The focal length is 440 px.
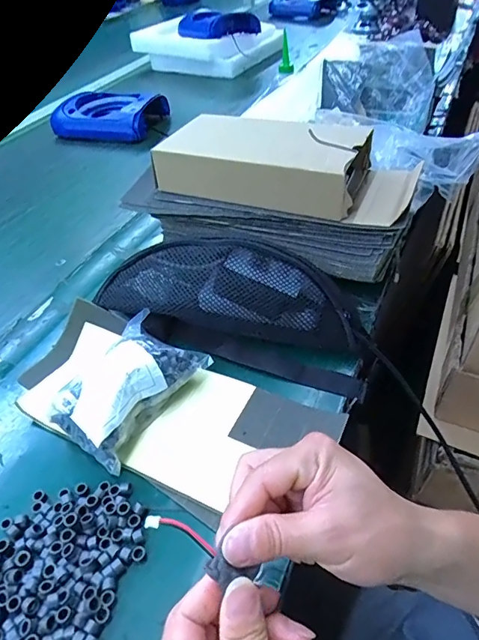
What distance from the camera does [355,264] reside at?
0.486 metres

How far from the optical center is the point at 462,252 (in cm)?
85.9

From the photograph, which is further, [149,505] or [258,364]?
[258,364]

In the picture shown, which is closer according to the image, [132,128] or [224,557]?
[224,557]

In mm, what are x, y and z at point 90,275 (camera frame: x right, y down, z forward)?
(-198, -59, 589)

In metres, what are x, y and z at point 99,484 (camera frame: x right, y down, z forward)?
(-0.118, 0.139, 0.373)

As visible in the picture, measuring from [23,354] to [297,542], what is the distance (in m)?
0.390

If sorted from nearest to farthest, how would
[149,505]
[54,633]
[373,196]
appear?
[54,633] → [149,505] → [373,196]

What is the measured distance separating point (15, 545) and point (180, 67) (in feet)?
3.808

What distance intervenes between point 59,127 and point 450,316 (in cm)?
83.2

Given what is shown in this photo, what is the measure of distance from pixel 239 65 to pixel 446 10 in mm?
747

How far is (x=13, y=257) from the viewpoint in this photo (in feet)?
2.124

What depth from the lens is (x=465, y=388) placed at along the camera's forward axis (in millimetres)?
551

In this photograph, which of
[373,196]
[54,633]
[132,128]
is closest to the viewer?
[54,633]

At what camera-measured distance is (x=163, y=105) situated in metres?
0.937

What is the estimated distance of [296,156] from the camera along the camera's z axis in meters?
0.500

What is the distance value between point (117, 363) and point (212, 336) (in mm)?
115

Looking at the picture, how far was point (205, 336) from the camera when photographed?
0.477m

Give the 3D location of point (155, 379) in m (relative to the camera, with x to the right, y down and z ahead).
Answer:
(-0.077, 0.054, 0.402)

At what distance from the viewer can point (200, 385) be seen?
442 mm

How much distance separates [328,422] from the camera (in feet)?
1.301

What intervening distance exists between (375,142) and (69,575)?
1.943ft

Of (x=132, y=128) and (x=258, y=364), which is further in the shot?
(x=132, y=128)
